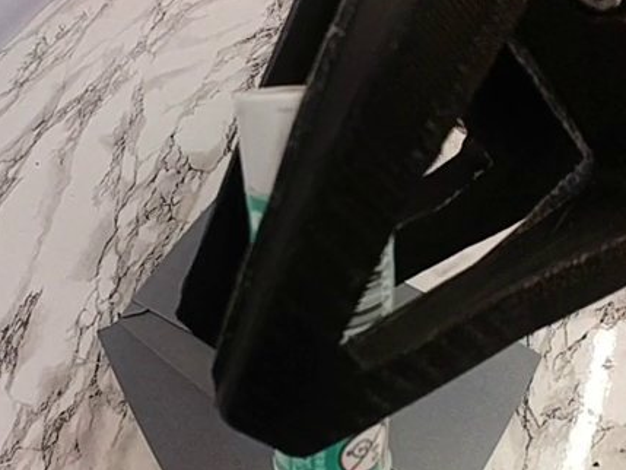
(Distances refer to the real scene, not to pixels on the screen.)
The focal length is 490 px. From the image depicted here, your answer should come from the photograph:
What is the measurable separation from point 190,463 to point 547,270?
0.233 metres

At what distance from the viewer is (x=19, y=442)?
0.823 feet

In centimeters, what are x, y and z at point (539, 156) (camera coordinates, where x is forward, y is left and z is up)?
(7.8, -3.9, 1.4)

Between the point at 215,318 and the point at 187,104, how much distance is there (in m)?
0.329

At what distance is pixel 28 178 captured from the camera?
14.34 inches

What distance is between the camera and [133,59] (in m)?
0.422

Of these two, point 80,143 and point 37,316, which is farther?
point 80,143

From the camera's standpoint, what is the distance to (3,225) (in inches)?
13.48

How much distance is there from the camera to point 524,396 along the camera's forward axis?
22.7cm

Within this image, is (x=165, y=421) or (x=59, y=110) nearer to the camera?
(x=165, y=421)

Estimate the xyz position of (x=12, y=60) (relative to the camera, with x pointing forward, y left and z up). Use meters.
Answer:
(0.476, 0.349, 0.204)

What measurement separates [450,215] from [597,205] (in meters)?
0.027

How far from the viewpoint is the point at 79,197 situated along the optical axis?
342mm

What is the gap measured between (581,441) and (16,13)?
73.4 cm

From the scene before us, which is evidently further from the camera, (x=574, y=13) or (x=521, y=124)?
(x=521, y=124)

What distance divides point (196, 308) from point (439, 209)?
0.043 metres

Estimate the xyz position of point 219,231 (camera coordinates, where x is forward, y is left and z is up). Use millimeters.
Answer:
(73, 14, 1)

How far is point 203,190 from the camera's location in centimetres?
32.5

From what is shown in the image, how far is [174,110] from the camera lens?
0.372 m

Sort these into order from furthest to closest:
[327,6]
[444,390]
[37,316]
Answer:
1. [37,316]
2. [444,390]
3. [327,6]

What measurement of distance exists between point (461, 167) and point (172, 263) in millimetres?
240

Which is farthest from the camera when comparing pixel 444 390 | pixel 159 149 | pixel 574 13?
pixel 159 149

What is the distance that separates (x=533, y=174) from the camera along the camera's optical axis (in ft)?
0.263
